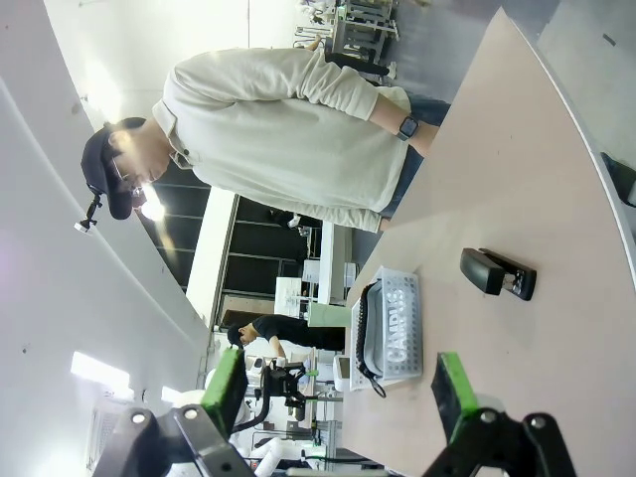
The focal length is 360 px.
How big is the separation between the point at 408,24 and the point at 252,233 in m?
3.94

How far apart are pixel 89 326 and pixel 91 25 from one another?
3114mm

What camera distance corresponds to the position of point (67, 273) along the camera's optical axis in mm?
2142

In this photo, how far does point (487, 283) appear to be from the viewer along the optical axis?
1.072ft

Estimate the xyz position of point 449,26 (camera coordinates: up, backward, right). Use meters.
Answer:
(1.771, -2.383, 1.063)

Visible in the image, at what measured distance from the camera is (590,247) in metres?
0.24

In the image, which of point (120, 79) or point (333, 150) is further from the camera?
point (120, 79)

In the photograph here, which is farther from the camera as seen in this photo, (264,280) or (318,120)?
(264,280)

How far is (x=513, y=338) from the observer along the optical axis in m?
0.35

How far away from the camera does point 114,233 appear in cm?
285.6

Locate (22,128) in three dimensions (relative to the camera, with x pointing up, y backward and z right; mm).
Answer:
(727, -1594, -1831)

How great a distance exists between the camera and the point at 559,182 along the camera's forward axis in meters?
0.29

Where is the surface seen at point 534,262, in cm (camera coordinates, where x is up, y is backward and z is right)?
(-1.7, -32.6, 22.4)

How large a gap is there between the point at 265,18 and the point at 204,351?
4.77 metres

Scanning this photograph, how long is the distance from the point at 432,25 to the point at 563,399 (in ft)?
11.12

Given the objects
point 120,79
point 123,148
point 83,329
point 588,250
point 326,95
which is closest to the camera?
point 588,250

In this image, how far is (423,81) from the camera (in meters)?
2.99

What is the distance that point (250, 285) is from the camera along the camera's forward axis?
587.1 cm

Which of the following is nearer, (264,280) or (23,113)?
(23,113)

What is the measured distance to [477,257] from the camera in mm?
372

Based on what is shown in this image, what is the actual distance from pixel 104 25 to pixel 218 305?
4.47 metres

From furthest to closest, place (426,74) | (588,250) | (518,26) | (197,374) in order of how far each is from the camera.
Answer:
(197,374) > (426,74) > (518,26) > (588,250)

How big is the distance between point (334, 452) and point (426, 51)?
11.175ft
